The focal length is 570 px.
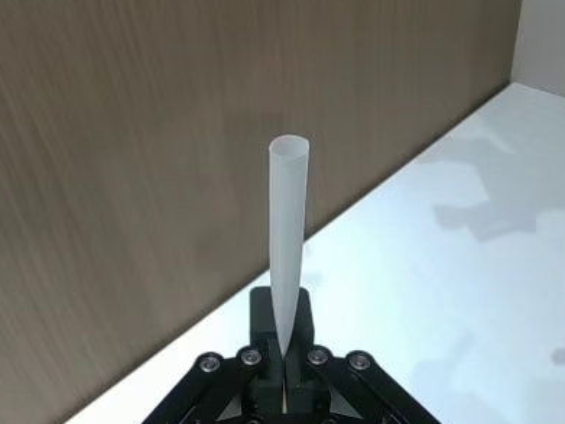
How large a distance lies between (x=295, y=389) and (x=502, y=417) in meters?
0.304

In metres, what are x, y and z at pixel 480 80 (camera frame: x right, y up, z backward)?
(0.235, 0.157, -0.677)

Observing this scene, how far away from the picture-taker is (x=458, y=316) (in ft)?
1.546

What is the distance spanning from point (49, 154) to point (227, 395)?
22.7cm

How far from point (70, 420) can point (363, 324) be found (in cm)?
23.8

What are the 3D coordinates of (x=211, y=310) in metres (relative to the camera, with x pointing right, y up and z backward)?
(-0.063, -0.086, -0.503)

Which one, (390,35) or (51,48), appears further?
(390,35)

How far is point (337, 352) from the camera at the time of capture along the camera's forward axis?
45.3cm

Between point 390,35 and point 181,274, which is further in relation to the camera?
point 390,35

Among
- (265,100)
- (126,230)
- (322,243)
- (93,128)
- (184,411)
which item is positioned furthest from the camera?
(322,243)

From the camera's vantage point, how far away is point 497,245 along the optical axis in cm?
52.7

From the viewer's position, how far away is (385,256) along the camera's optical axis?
20.71 inches

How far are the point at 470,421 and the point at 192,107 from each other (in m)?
0.289

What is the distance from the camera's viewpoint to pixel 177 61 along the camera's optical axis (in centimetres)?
35.8

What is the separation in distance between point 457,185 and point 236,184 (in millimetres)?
258

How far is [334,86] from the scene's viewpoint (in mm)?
487

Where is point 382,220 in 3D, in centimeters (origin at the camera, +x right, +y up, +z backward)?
(9.7, -0.8, -56.3)

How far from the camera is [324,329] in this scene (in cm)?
47.1

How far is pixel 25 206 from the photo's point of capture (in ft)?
1.071

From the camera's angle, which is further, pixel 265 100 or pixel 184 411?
pixel 265 100

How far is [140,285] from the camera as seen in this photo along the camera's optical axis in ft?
1.396

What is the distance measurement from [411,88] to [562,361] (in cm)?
28.6

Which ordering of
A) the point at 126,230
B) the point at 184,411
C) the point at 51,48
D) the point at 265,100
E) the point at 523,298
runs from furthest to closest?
1. the point at 523,298
2. the point at 265,100
3. the point at 126,230
4. the point at 51,48
5. the point at 184,411
